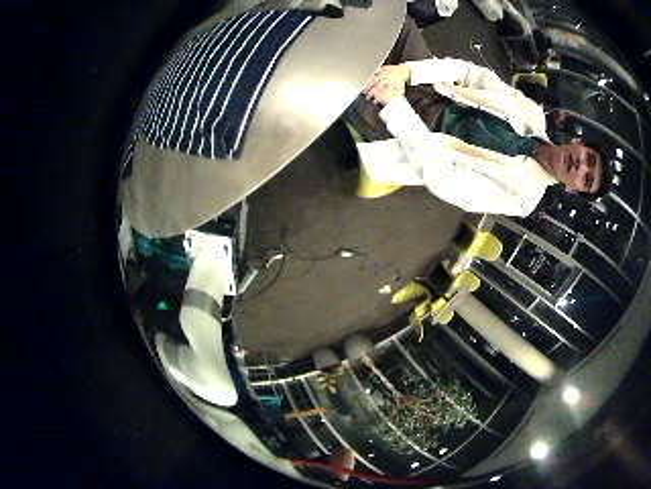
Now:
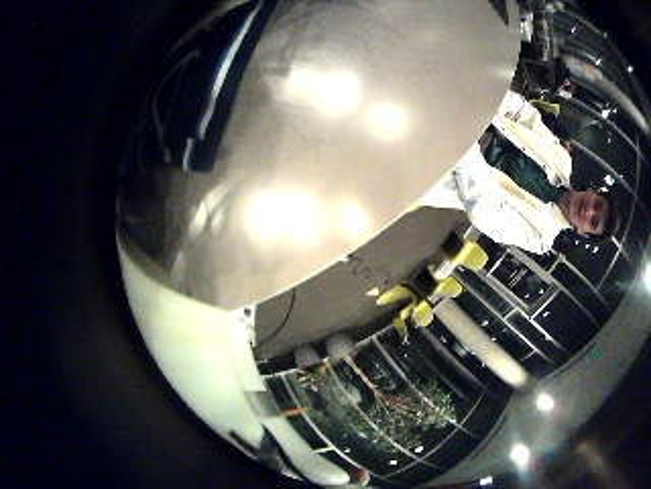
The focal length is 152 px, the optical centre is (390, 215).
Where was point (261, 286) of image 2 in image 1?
[222, 203]
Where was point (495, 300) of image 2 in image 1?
[517, 291]
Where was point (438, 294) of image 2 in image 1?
[455, 289]
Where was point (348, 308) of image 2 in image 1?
[363, 307]
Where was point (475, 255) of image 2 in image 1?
[489, 246]
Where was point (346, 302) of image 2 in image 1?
[359, 301]
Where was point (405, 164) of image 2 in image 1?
[283, 130]
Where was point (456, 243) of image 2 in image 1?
[468, 235]
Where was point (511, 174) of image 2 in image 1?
[470, 136]
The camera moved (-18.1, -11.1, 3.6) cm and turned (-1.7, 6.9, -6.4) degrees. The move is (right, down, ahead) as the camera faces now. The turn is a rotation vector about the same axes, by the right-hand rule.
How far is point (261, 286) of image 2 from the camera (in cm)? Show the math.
In image 1: (222, 203)
Lens distortion: too large to triangulate
Depth ≈ 9.2 cm
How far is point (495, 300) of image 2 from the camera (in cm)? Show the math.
In image 1: (517, 291)
Lens distortion: too large to triangulate
Depth ≈ 365.7 cm
